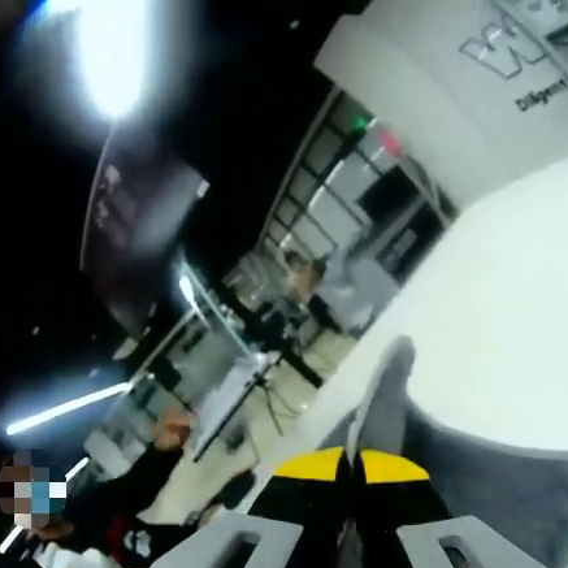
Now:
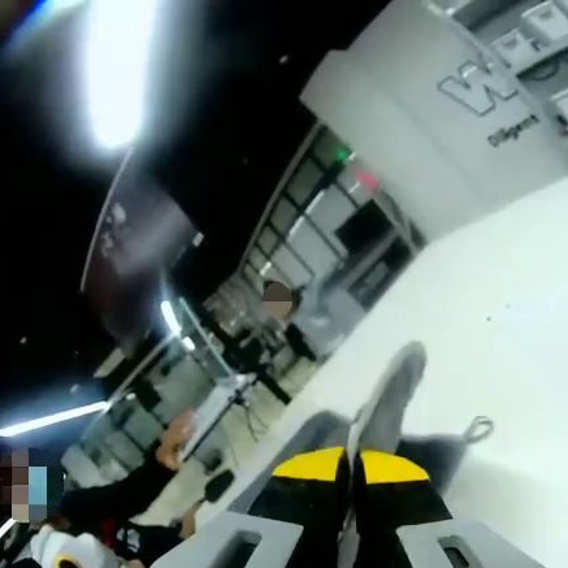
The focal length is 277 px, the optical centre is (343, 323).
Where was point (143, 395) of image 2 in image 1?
[163, 375]
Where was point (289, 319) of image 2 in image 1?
[312, 290]
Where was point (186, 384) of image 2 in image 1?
[209, 360]
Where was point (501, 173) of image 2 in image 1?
[530, 139]
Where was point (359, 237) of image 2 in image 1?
[383, 205]
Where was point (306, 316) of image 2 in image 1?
[330, 287]
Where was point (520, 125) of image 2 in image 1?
[549, 90]
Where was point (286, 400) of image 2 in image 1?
[316, 382]
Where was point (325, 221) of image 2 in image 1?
[346, 190]
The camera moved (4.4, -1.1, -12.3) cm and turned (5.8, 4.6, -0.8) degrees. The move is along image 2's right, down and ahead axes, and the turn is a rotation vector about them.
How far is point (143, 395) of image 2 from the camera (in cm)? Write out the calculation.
Same point in image 1: (163, 375)
Lens distortion: too large to triangulate
Depth: about 300.3 cm
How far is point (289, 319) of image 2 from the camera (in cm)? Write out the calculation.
Same point in image 1: (312, 290)
Lens distortion: small
Corrected for the turn = (312, 290) rotated by (-5.8, -4.6, 0.8) degrees = (290, 317)
Shift in y = 317 - 319 = -2 px, too small to triangulate
Depth: about 288.4 cm
